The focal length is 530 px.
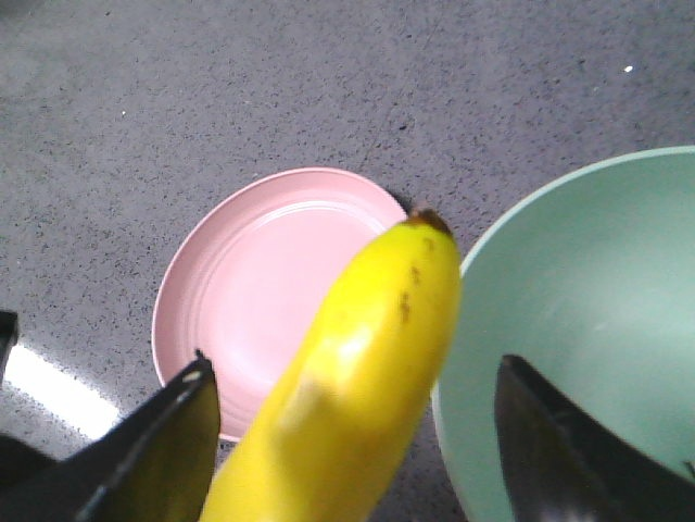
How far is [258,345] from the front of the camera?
0.36 meters

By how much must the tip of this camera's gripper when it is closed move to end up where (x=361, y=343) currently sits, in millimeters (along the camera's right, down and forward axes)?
(1, -11, 4)

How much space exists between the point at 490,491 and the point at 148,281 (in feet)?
1.06

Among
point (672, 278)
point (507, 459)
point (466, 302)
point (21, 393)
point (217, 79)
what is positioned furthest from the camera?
point (217, 79)

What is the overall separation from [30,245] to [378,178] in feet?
1.15

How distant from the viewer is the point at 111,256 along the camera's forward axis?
0.47 metres

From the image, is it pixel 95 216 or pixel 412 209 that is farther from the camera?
pixel 95 216

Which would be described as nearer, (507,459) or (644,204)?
(507,459)

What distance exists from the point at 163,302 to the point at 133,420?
1.065 ft

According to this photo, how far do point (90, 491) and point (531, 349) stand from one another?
0.24 meters

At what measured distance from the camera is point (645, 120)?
34.8cm

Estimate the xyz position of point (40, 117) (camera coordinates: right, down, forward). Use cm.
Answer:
(-36.8, -15.6, 63.5)

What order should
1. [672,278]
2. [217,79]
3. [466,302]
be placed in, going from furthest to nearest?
1. [217,79]
2. [672,278]
3. [466,302]

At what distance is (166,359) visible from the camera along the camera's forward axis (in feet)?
1.22

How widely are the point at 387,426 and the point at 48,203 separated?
531mm

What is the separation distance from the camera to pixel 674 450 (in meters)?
0.24

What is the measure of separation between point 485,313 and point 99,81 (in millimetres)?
568

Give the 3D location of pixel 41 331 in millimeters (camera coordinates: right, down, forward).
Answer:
(-260, 68, 451)

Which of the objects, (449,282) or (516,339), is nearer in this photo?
(449,282)

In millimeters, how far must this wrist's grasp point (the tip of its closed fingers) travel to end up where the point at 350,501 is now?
24

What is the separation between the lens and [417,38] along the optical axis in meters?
0.47

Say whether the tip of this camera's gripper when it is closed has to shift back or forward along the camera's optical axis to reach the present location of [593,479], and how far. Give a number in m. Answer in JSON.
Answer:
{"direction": "back", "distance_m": 0.046}

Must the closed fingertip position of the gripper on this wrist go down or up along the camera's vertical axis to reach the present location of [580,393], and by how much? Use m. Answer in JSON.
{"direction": "down", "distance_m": 0.041}

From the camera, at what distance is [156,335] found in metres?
0.38

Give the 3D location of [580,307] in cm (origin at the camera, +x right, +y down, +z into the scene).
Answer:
(12.0, 3.0, 28.0)

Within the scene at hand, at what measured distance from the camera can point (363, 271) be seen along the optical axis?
13.1 centimetres

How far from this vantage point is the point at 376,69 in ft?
1.53
